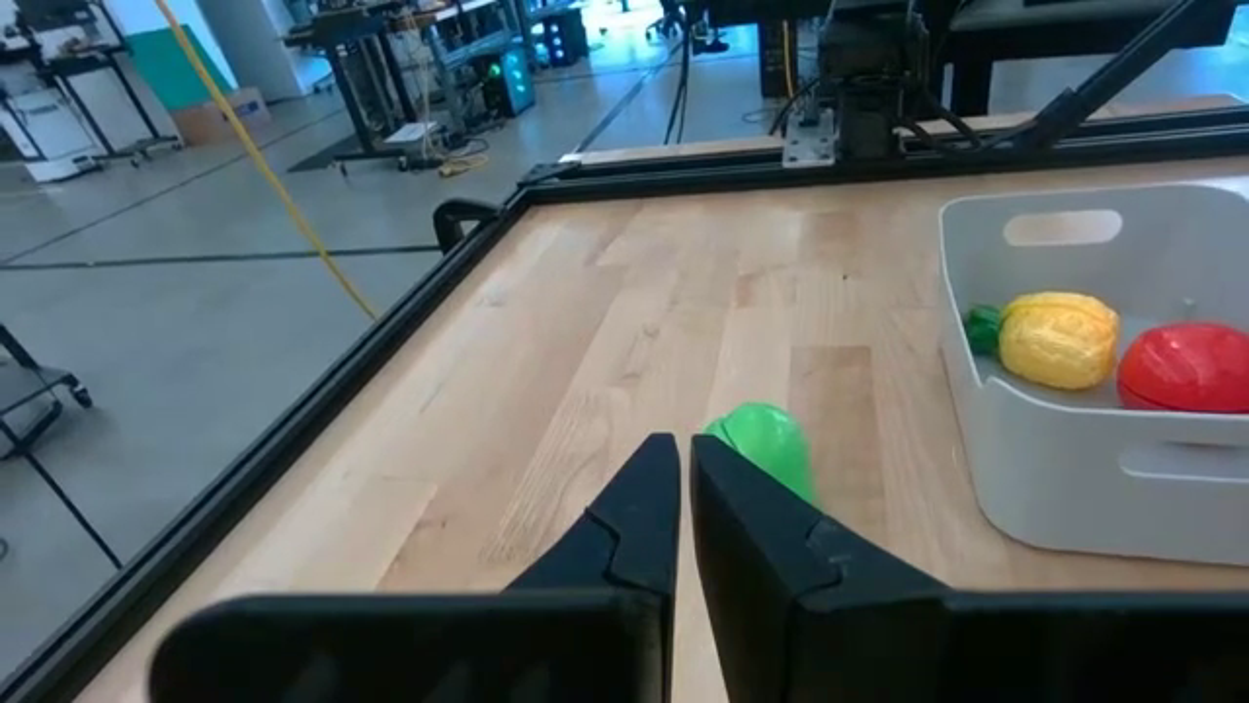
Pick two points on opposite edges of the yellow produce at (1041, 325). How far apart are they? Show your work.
Real size ≈ 4.8 cm
Opposite edges: (1041, 293), (1041, 383)
Apparent size = 383 - 293 = 90 px
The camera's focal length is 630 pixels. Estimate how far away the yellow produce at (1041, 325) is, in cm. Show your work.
Depth = focal length × real size / apparent size = 630 × 4.8 / 90 = 33.6 cm
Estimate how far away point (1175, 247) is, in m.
0.336
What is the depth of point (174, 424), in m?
2.091
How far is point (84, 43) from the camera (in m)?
4.830
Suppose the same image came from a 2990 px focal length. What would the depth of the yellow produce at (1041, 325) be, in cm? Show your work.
Depth = focal length × real size / apparent size = 2990 × 4.8 / 90 = 159.5 cm
